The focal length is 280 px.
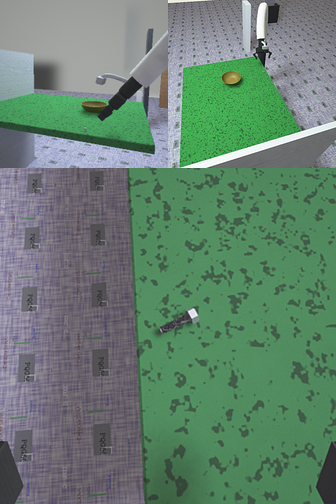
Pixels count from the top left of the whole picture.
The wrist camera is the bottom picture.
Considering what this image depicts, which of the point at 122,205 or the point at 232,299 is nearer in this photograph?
the point at 232,299

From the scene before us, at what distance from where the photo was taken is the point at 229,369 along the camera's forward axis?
18.3 centimetres

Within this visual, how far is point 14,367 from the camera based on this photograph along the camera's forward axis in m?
0.816

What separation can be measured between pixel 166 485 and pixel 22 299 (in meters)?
0.857

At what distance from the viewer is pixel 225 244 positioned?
0.206 meters

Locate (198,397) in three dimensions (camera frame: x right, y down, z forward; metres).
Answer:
(0.020, 0.039, 0.178)

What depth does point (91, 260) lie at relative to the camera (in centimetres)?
90.6

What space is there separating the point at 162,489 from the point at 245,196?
0.212 m

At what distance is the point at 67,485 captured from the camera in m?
0.745

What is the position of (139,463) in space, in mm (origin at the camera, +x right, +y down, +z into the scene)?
(-79, 346, 764)

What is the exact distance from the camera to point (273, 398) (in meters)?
0.180

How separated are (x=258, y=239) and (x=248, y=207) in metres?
0.027

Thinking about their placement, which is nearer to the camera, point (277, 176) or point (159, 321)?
point (159, 321)

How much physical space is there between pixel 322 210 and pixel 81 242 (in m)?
0.839

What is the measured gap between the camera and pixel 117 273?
0.898 m

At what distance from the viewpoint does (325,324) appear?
0.633ft

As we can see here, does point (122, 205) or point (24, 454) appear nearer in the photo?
point (24, 454)

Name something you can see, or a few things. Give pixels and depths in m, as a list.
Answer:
- bolt [181,320]: 0.183 m
